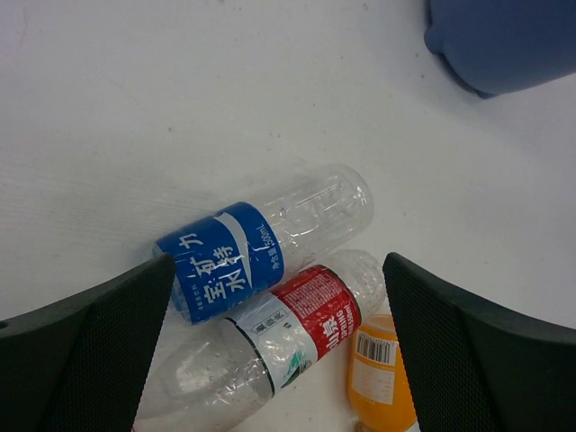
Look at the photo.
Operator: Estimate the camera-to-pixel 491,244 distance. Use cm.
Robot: 46.4 cm
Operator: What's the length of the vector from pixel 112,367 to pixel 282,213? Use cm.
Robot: 17.1 cm
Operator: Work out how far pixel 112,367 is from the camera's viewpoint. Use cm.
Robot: 10.2 cm
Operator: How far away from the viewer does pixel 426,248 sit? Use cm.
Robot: 39.6 cm
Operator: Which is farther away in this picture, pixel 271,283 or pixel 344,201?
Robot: Pixel 344,201
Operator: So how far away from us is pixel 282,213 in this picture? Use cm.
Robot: 26.0 cm
